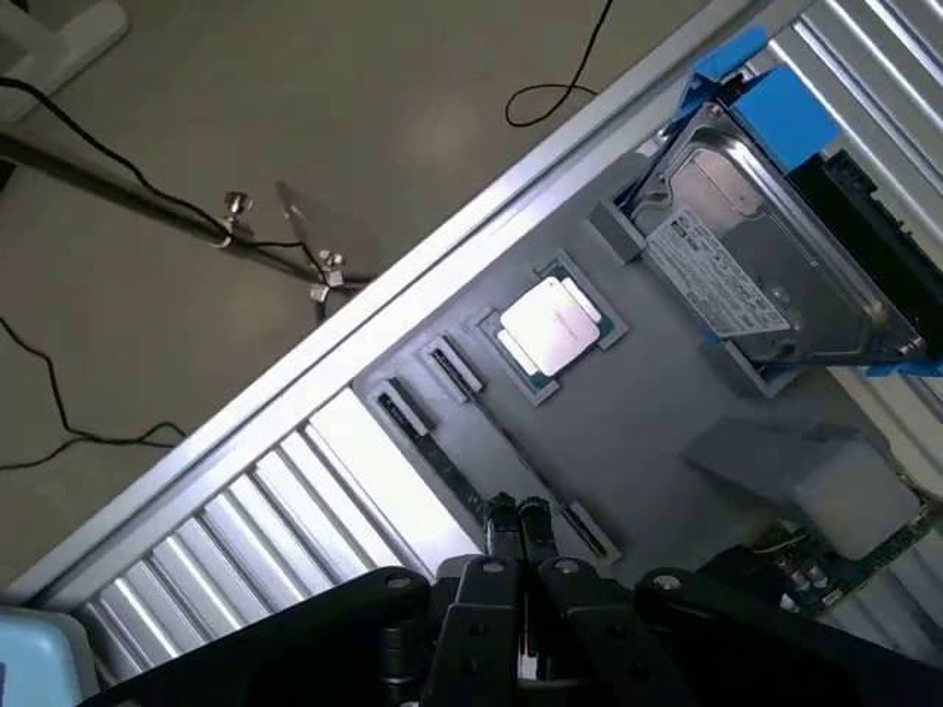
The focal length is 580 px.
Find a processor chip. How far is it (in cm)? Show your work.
Location: (551, 327)
Opposite edges: (514, 356), (584, 297)
Span in the image = √((584 − 514)² + (356 − 297)²) = 92 px
Real span ≈ 4.8 cm
Distance = focal length × real span ÷ span in the image = 580 × 4.8 ÷ 92 = 30.3 cm
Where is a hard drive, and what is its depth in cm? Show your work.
Location: (771, 283)
Opposite edges: (661, 156), (838, 363)
Span in the image = √((838 − 661)² + (363 − 156)²) = 272 px
Real span ≈ 9.9 cm
Distance = focal length × real span ÷ span in the image = 580 × 9.9 ÷ 272 = 21.1 cm
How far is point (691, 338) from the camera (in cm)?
31.1
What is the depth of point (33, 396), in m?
1.221
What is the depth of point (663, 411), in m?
0.310
